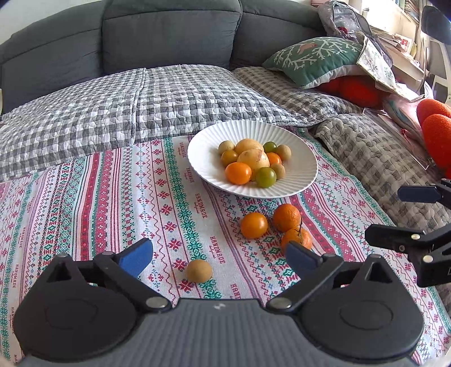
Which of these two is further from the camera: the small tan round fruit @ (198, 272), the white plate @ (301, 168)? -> The white plate is the farther one.
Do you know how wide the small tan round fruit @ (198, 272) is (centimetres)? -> Looks like 2.9 centimetres.
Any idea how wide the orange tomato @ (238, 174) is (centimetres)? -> Something like 3.6 centimetres.
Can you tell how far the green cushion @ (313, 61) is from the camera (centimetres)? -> Depth: 47.4 centimetres.
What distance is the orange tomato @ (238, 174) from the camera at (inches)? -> 11.3 inches.
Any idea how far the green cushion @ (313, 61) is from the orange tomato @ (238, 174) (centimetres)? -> Somewhere around 47.0 centimetres.
